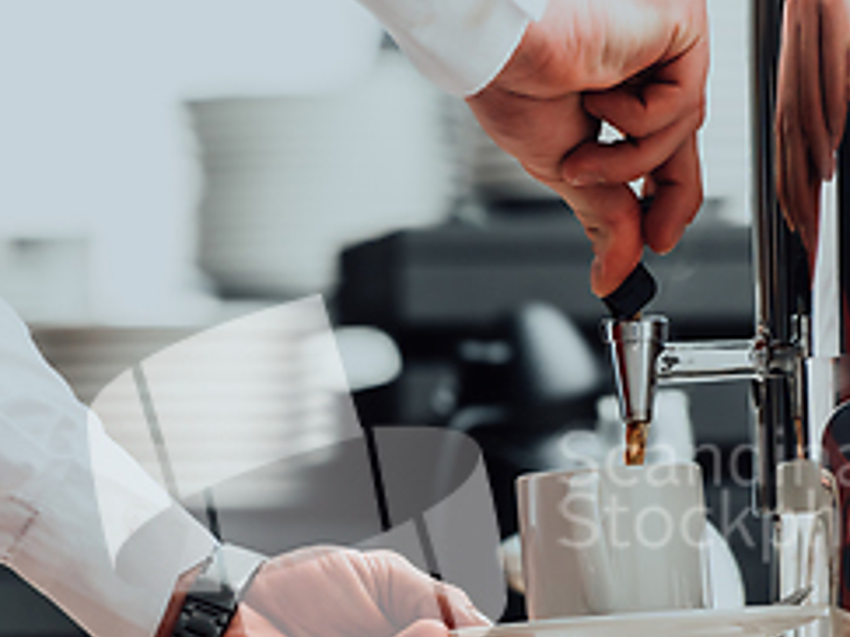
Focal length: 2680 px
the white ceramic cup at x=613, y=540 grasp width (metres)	0.068
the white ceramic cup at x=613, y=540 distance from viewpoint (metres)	1.000
